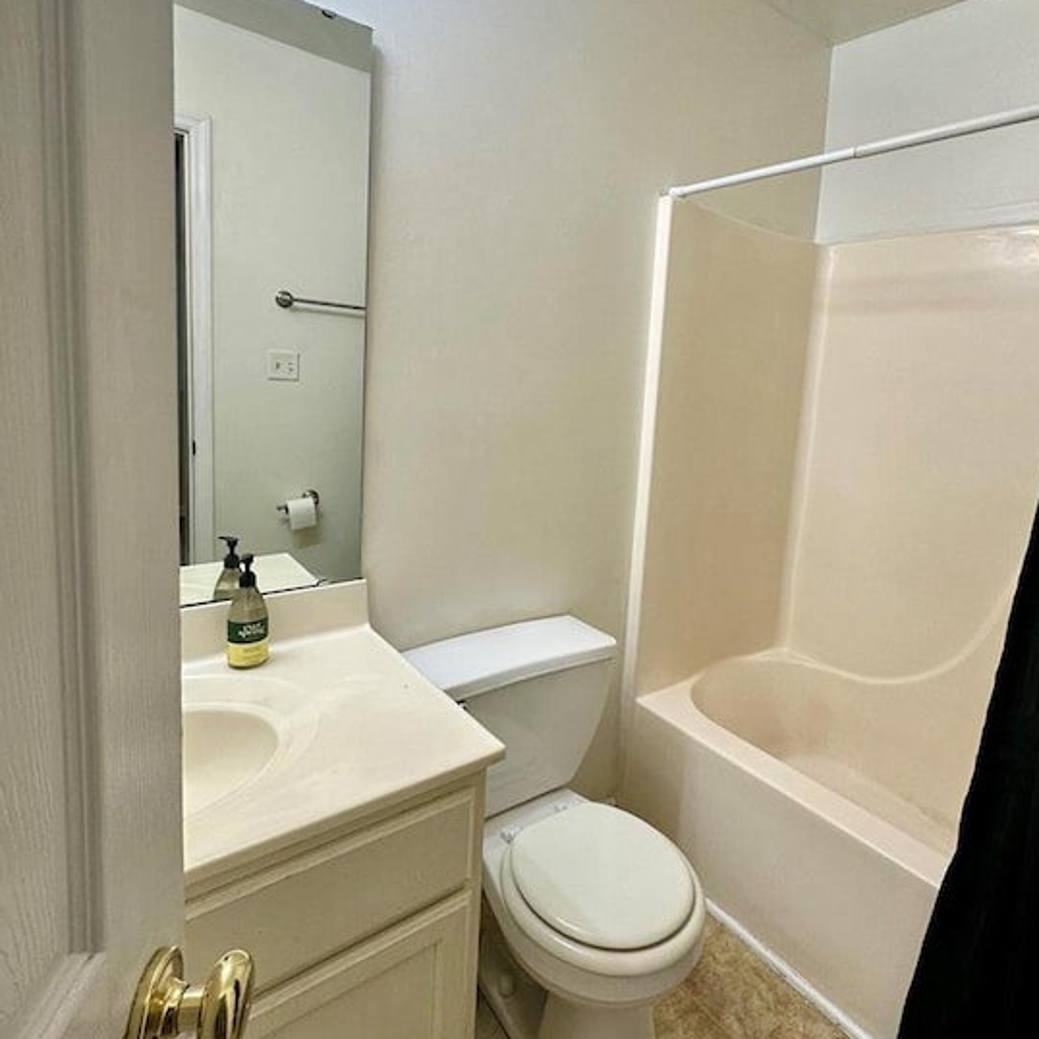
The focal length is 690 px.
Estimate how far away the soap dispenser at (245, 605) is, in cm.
120.4
